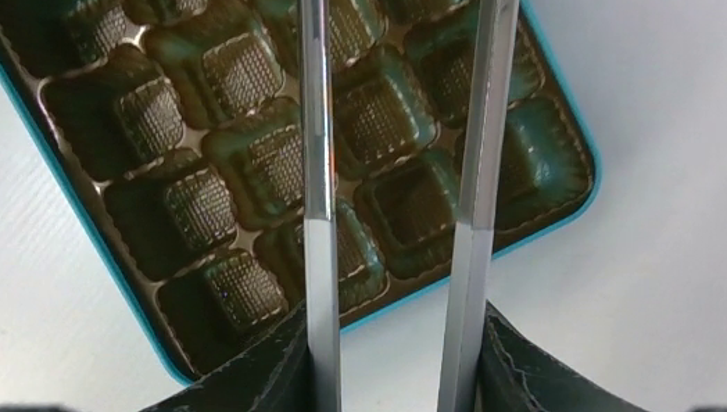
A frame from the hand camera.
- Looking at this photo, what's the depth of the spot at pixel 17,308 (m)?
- Approximately 0.292 meters
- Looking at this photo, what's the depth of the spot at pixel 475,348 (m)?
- Approximately 0.103 meters
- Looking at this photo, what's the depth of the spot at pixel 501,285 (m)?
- Approximately 0.279 meters
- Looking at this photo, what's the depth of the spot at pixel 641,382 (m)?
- Approximately 0.280 meters
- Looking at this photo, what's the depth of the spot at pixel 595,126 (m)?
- Approximately 0.270 meters
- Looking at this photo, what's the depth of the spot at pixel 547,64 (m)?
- Approximately 0.213 meters
